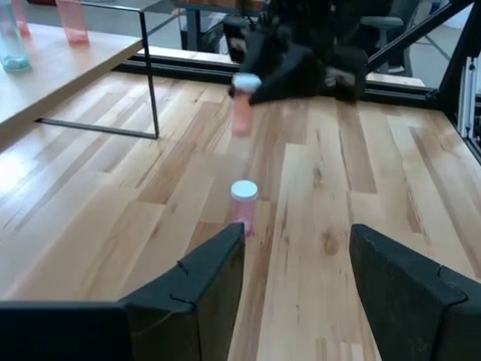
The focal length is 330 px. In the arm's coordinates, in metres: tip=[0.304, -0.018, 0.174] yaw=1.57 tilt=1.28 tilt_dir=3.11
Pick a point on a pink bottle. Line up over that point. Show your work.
Pink bottle: at (244, 189)
Going straight down, the gripper lands: below the picture
Gap right in the picture ≈ -0.031 m
Gap up in the picture ≈ 0.183 m
Picture right, in the arm's axes = (cos(yaw), sin(yaw)) = (cos(1.57), sin(1.57)) = (0.001, 1.000)
Picture up, in the arm's axes = (-sin(yaw), cos(yaw)) = (-1.000, 0.001)
Move = gap right * picture right + gap up * picture up = -0.031 * (0.001, 1.000) + 0.183 * (-1.000, 0.001) = (-0.183, -0.031) m
Target = tip + move = (0.304, -0.018) + (-0.183, -0.031) = (0.121, -0.049) m
Distance to move = sqrt((-0.183)^2 + (-0.031)^2) = 0.186 m
Lined up before the move (within 0.02 m)? 0.186 >= 0.02, so no
